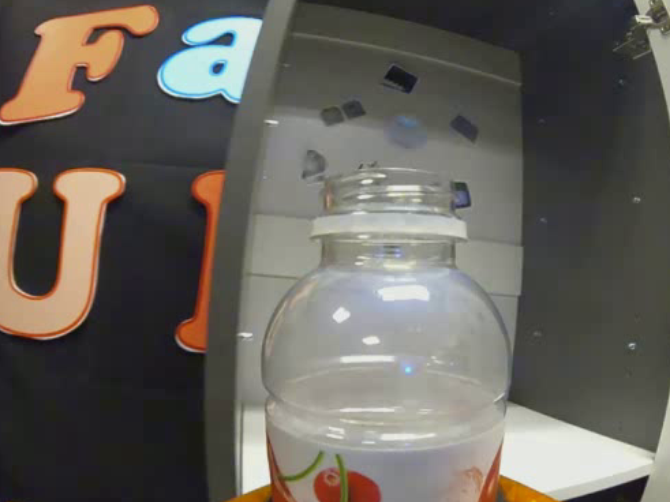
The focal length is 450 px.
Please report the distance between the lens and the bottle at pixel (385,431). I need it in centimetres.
Roughly 8.3 centimeters.
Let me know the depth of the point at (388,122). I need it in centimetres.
Roughly 55.5 centimeters.
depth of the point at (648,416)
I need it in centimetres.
Roughly 29.1 centimeters.
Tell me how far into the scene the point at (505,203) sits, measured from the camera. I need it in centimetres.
Roughly 56.6 centimeters.
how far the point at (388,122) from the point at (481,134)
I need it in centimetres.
Roughly 13.8 centimeters.
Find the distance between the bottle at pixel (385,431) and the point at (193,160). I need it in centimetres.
Roughly 65.4 centimeters.
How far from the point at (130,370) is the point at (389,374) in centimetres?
Roughly 61.7 centimeters.
